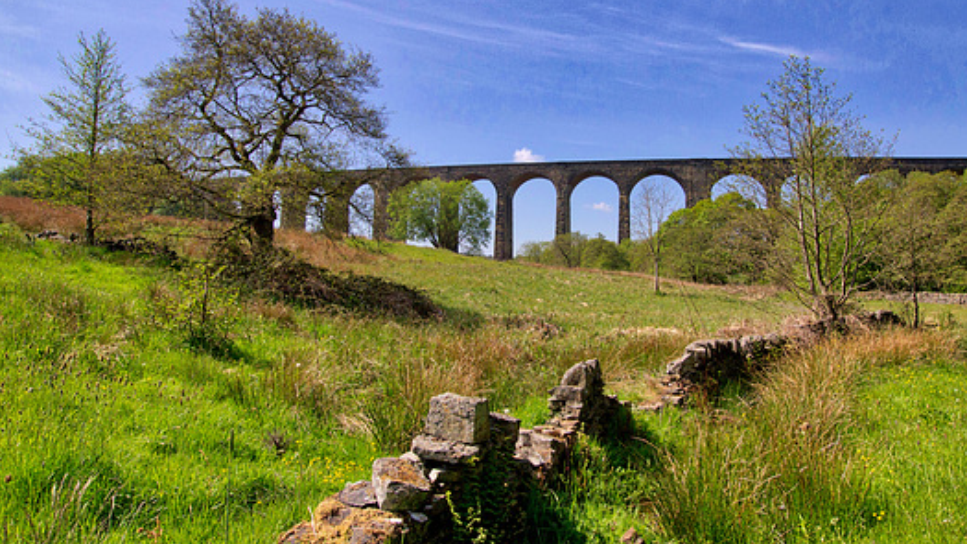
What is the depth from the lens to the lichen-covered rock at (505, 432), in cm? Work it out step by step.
Opposite edges: (505, 413), (505, 451)
Real span across the line of sight ≈ 28.0 cm
Span in pixels = 451 − 413 = 38 px
Focal length ≈ 490 px
Distance = focal length × real span / span in pixels = 490 × 28.0 / 38 = 361.1 cm
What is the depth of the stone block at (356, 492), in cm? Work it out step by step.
Opposite edges: (336, 495), (375, 495)
Real span across the line of sight ≈ 22.7 cm
Span in pixels = 375 − 336 = 39 px
Distance = focal length × real span / span in pixels = 490 × 22.7 / 39 = 285.2 cm
